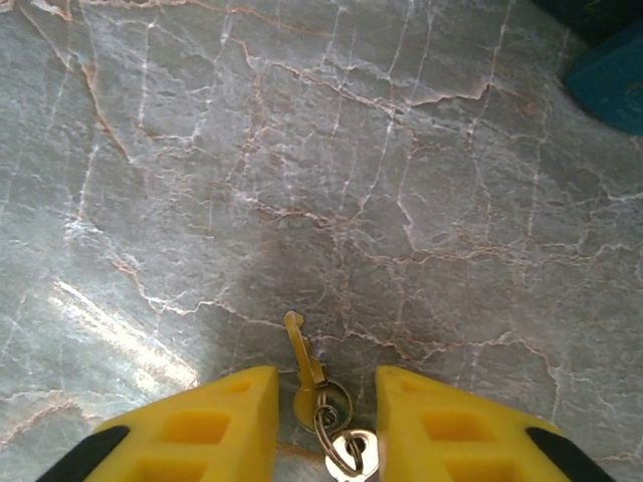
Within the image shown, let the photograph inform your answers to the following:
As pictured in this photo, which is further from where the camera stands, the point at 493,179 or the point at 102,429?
the point at 493,179

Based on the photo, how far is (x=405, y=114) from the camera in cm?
9.0

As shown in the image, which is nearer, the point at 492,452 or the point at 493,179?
the point at 492,452

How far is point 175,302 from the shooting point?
91 mm

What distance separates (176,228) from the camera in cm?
9.0

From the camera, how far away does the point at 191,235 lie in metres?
0.09

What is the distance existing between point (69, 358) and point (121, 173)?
4.6cm

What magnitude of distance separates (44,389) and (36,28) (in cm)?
8.3

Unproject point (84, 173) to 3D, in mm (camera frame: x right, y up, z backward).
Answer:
(-55, 15, -89)

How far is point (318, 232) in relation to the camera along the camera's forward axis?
91 millimetres

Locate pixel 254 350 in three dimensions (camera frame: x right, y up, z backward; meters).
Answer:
(-0.017, -0.027, -0.093)

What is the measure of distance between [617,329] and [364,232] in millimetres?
66

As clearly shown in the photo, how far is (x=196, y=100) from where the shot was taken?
0.290 feet

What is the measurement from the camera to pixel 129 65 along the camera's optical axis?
0.09 m

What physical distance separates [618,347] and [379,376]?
2.34 inches

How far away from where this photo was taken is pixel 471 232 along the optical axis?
3.61 inches

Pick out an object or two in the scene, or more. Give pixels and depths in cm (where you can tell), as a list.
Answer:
- small brass key (302, 357): 9.2 cm
- silver key (347, 457): 9.3 cm
- wire ring (327, 420)
